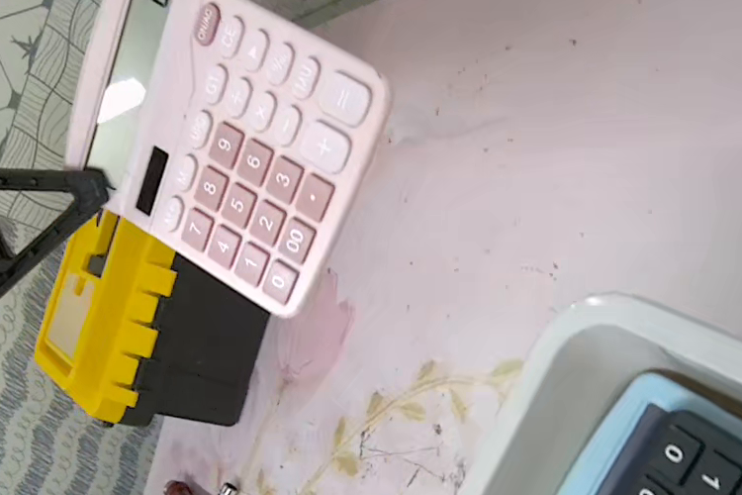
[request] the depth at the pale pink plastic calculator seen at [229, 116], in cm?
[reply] 31.6
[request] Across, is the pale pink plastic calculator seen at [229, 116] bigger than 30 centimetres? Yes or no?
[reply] No
